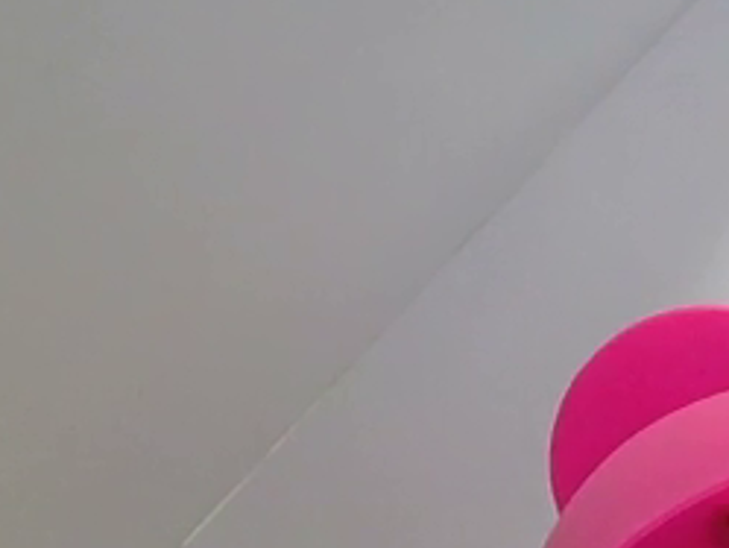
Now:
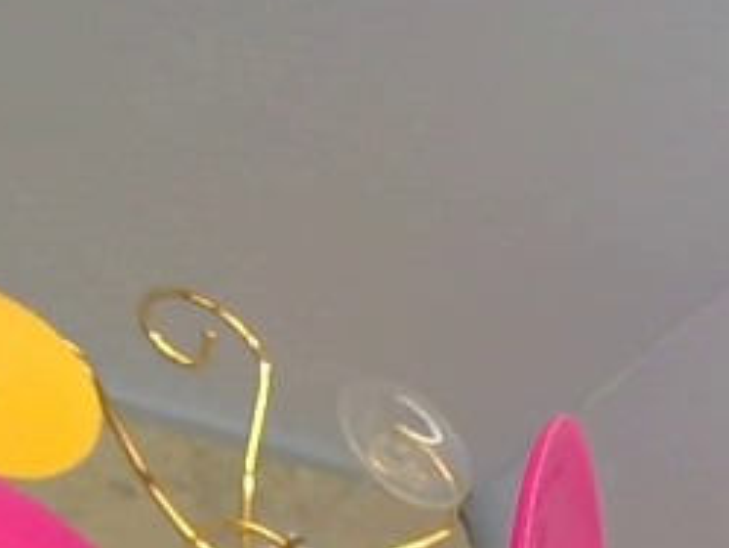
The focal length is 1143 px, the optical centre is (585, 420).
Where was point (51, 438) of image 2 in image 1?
out of view
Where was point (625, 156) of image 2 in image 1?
[218, 252]
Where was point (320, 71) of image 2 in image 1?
out of view
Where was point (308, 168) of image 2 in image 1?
out of view
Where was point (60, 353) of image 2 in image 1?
out of view
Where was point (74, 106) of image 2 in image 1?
out of view
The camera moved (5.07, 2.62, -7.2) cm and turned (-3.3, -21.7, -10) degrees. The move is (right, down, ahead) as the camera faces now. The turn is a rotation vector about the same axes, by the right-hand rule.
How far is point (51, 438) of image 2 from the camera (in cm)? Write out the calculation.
Match in image 1: out of view, so can't triangulate
Estimated depth ≈ 34.1 cm
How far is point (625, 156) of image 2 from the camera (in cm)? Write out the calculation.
Match in image 1: (218, 252)
Lens distortion: small
Corrected for the turn = (218, 252) rotated by (3.3, 21.7, 10) degrees = (698, 170)
Parallax in x = 698 - 625 = 73 px
Pixels from centre = 698 - 585 = 113 px
Depth = (focal length · move right - pixels from centre · move ahead) / parallax = (1143 · 5.07 - 113 · (-7.2)) / 73 = (5795.01 - (-813.6)) / 73 = 6608.61 / 73 = 90.5 cm
